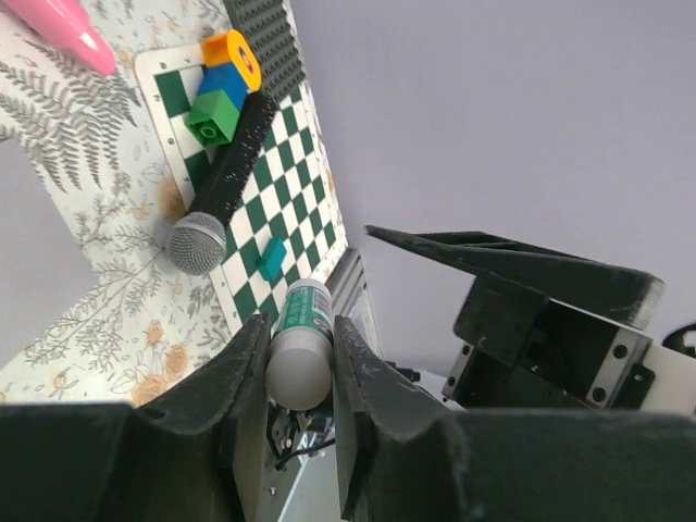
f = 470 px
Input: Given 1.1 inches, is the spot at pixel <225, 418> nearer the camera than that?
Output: No
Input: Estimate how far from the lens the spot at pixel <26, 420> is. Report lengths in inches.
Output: About 1.2 inches
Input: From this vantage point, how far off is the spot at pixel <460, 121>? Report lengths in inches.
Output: About 27.5 inches
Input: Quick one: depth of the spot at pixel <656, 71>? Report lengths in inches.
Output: About 23.9 inches
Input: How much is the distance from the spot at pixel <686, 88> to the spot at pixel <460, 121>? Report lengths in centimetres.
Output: About 26.7 centimetres
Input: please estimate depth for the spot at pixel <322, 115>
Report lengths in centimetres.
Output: About 74.3 centimetres
